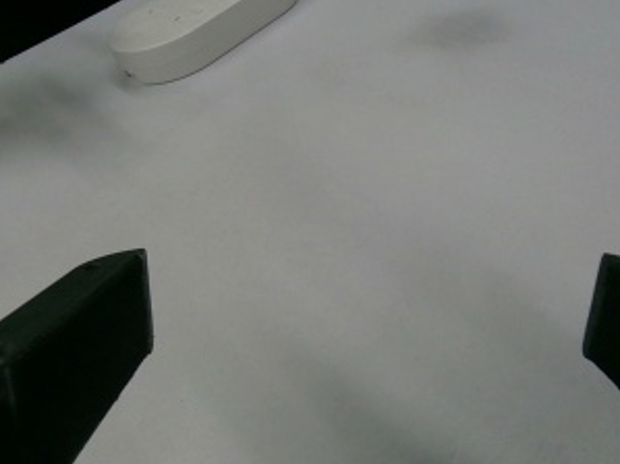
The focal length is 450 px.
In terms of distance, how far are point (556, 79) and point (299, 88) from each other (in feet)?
0.50

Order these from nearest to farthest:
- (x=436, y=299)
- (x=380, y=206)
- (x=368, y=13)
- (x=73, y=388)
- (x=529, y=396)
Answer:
(x=73, y=388) → (x=529, y=396) → (x=436, y=299) → (x=380, y=206) → (x=368, y=13)

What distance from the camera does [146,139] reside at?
311 millimetres

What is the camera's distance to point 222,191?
0.832 feet

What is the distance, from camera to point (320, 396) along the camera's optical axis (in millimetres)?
166

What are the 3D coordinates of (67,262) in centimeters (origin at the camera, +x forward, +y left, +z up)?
(25.4, 13.5, -1.7)

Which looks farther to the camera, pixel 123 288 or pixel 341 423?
pixel 341 423

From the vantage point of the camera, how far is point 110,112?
350mm

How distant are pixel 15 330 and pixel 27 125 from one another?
37.9 centimetres

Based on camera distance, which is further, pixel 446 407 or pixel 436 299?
pixel 436 299

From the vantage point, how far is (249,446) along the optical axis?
163 mm

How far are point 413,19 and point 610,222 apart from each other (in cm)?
20.2

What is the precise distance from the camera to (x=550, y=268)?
17.1 centimetres

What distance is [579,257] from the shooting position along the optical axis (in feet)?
0.56

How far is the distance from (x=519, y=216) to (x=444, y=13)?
182 millimetres

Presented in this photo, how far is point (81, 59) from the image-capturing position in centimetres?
43.5

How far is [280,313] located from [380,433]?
6.4 centimetres

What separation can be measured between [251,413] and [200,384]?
0.03m

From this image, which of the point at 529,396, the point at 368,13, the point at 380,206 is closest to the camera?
the point at 529,396

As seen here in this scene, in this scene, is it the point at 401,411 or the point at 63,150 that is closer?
the point at 401,411

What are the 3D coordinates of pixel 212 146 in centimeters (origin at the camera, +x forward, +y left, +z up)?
(28.4, 6.1, 5.4)

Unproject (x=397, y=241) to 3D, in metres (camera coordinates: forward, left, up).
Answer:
(0.199, -0.039, -0.004)

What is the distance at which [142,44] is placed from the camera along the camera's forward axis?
0.34 meters
